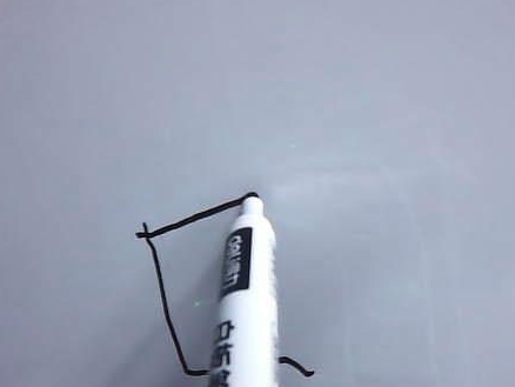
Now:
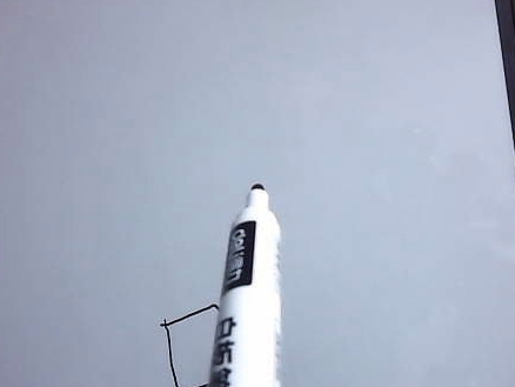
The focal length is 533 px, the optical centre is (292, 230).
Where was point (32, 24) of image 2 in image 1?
out of view
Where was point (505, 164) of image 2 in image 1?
out of view
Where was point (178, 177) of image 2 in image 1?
out of view
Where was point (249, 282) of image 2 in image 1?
moved
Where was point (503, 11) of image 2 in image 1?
out of view
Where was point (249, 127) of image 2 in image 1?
out of view
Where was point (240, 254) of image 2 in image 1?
moved
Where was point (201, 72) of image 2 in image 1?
out of view
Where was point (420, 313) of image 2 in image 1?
out of view
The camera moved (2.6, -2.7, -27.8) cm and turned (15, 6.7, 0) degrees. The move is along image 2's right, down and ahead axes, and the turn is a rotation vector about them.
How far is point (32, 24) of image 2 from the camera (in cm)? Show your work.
In image 1: out of view, so can't triangulate
Depth ≈ 47.1 cm
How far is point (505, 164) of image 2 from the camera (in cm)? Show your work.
In image 1: out of view, so can't triangulate
Depth ≈ 38.9 cm
